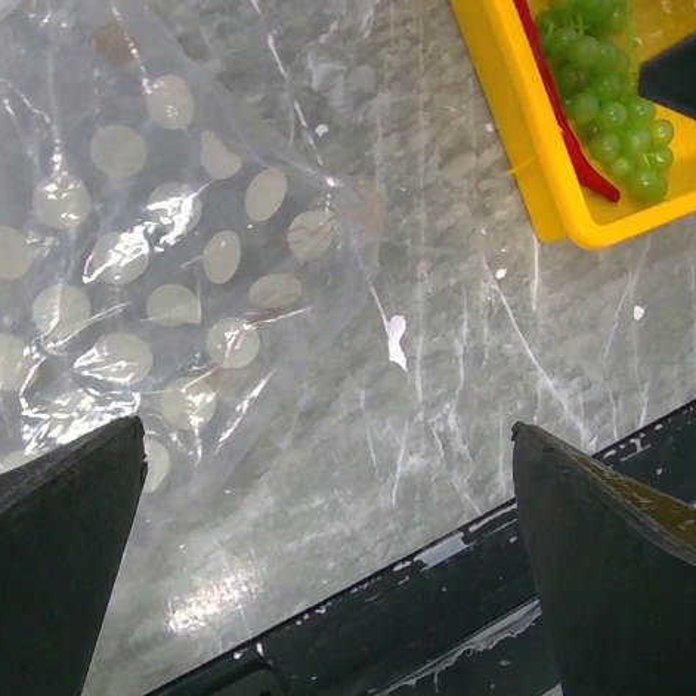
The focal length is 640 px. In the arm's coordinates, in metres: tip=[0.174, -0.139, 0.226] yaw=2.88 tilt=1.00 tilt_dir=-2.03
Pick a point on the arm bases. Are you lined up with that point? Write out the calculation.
Arm bases: at (671, 444)
Spot straight below the gripper: (228, 421)
Error right in the image ≈ 0.300 m
Error up in the image ≈ -0.015 m
Image right, in the arm's axes = (cos(yaw), sin(yaw)) = (cos(2.88), sin(2.88)) = (-0.966, 0.259)
Image up, in the arm's axes = (-sin(yaw), cos(yaw)) = (-0.259, -0.966)
Move = error right × image right + error up × image up = 0.300 × (-0.966, 0.259) + (-0.015) × (-0.259, -0.966) = (-0.286, 0.092) m
Goal = tip + move = (0.174, -0.139) + (-0.286, 0.092) = (-0.112, -0.047) m
Distance to move = √((-0.286)² + 0.092²) = 0.300 m
Lined up (within 0.02 m)? 0.300 ≥ 0.02, so no
